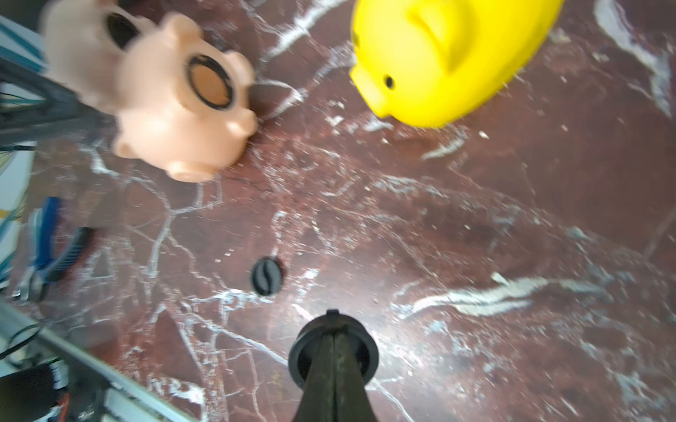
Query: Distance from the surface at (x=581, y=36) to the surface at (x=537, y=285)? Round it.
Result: about 7 inches
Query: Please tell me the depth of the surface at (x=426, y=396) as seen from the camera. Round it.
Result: about 7 inches
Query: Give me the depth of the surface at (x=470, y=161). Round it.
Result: about 7 inches
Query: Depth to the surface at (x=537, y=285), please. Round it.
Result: about 6 inches
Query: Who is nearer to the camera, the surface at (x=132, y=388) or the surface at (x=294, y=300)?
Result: the surface at (x=294, y=300)
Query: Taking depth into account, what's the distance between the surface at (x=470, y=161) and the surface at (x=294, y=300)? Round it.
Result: about 8 inches
